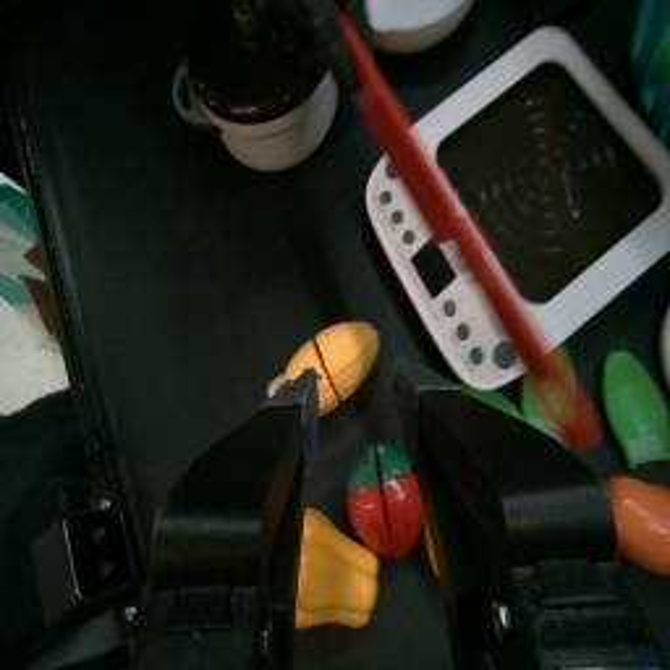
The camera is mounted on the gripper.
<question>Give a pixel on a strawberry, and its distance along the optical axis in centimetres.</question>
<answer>(386, 498), 24.5 cm</answer>
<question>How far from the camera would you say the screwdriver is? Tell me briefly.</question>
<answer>I can't spot any screwdriver.</answer>
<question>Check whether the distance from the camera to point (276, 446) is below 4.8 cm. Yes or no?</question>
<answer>no</answer>
